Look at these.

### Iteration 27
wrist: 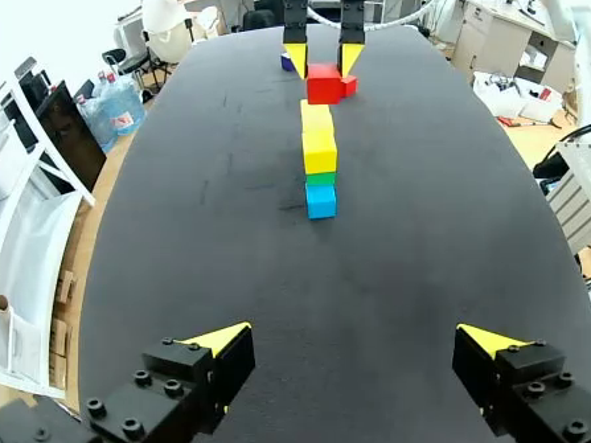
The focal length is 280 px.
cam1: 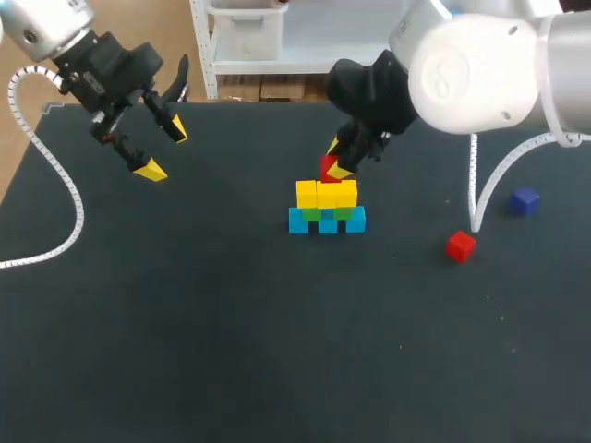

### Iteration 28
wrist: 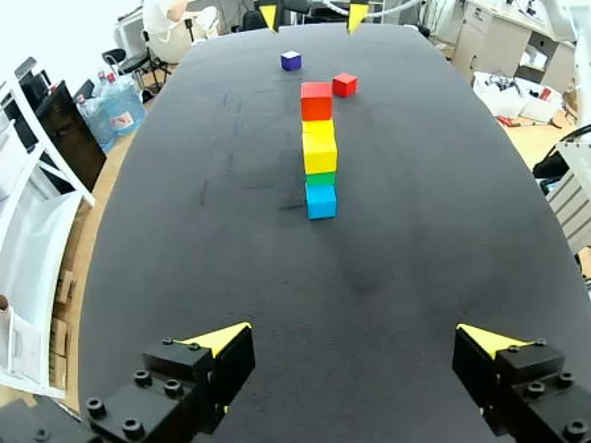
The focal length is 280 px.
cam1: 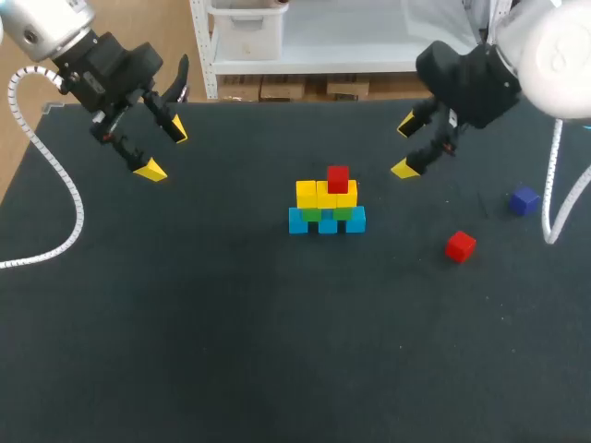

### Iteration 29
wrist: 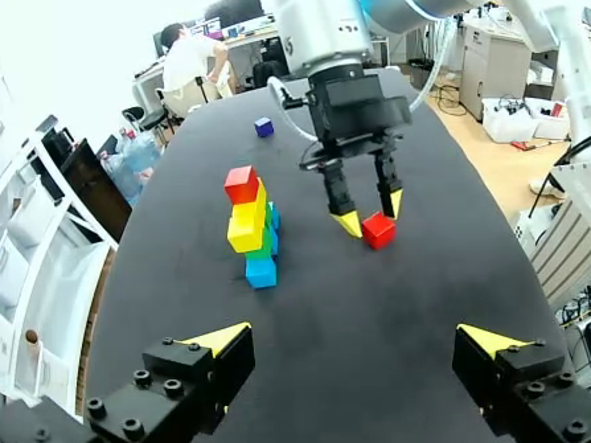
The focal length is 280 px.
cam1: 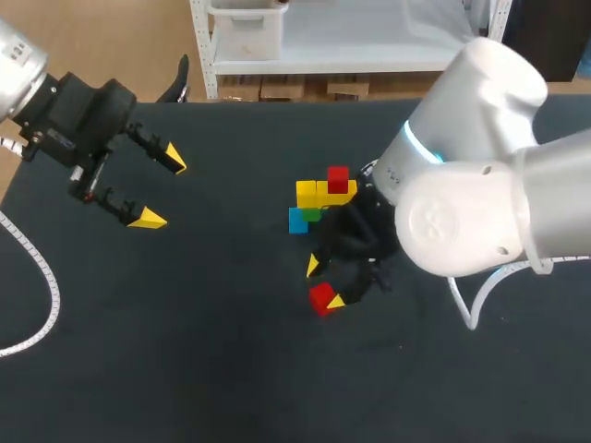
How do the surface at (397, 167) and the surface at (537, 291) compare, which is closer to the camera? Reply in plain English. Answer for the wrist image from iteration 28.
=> Looks like the surface at (537, 291).
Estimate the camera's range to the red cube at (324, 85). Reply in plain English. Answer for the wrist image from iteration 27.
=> The depth is 9.1 inches.
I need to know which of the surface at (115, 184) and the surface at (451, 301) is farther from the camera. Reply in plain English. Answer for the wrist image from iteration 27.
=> the surface at (115, 184)
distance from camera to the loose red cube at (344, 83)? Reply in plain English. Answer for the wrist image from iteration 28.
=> 16.7 inches, roughly.
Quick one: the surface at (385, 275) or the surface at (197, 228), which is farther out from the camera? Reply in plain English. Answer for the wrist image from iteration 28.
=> It would be the surface at (197, 228).
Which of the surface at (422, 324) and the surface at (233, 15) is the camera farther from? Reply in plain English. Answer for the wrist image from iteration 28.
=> The surface at (233, 15) is further away.
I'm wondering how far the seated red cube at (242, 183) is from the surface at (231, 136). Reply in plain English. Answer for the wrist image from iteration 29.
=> Close to 15.1 inches.
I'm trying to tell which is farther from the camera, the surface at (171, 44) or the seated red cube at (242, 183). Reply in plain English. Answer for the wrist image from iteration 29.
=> The surface at (171, 44), it's more distant.
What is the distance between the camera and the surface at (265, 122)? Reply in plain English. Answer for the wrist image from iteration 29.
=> It's 22.9 inches away.
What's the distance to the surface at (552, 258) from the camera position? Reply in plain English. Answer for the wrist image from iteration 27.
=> Estimated at 9.8 inches.
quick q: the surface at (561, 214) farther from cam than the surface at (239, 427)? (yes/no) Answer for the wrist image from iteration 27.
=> yes
